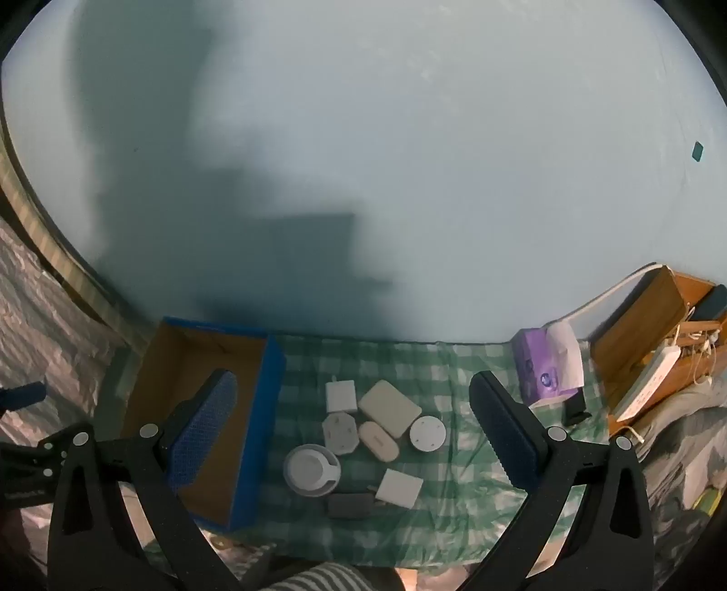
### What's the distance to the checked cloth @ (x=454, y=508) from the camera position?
320mm

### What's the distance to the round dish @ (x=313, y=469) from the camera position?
309mm

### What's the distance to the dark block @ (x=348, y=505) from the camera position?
312mm

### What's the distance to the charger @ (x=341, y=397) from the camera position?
423mm

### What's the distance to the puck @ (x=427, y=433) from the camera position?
380mm

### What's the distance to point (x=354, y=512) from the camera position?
305mm

